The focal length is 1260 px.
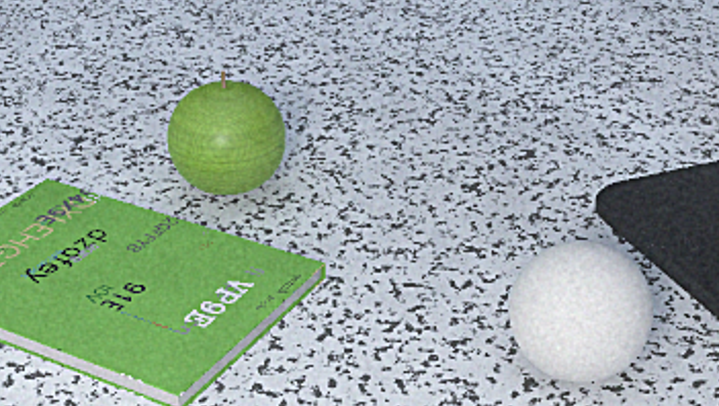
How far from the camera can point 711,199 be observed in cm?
73.7

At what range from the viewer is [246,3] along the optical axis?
1046 mm

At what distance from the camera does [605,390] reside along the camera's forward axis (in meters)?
0.596

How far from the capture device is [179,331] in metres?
0.617

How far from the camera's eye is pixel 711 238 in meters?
0.699

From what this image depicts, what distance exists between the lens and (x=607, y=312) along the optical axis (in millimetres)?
562

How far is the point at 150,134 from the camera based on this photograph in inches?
32.76

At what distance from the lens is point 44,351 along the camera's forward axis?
612mm
